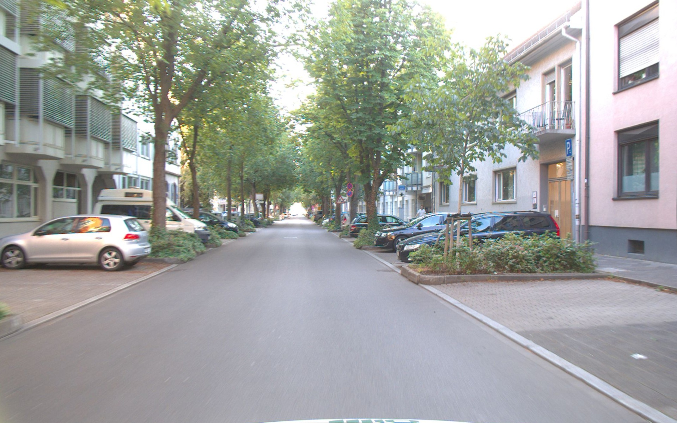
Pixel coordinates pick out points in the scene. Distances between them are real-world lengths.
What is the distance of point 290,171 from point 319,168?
15107 mm

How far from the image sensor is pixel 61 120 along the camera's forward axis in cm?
2235

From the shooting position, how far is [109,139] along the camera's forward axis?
1097 inches

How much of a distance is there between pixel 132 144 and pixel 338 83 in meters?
13.2

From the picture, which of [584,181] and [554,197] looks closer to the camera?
[584,181]

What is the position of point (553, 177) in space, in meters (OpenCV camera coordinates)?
(8.22, -1.16, 22.30)

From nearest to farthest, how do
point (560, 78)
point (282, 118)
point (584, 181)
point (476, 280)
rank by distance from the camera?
point (476, 280), point (584, 181), point (560, 78), point (282, 118)

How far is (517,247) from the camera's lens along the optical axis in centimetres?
1348

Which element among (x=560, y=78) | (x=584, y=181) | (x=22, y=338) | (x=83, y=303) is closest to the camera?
(x=22, y=338)

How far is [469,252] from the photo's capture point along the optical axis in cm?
1307

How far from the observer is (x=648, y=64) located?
1559cm

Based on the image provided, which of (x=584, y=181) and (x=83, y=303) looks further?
(x=584, y=181)

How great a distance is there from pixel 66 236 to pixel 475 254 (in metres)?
10.8

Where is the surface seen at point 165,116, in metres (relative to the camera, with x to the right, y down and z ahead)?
(-6.16, -3.00, 19.65)

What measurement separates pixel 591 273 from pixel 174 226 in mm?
16660

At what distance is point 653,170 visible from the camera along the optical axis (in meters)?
15.5

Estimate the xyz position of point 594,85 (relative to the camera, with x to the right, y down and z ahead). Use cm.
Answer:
(797, -372, 1810)

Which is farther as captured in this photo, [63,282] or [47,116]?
[47,116]

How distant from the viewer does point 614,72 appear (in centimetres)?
1702

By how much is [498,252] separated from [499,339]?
21.1ft

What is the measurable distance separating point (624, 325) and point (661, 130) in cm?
902

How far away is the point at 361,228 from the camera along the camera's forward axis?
31439mm

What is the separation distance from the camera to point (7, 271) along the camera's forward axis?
1512 centimetres
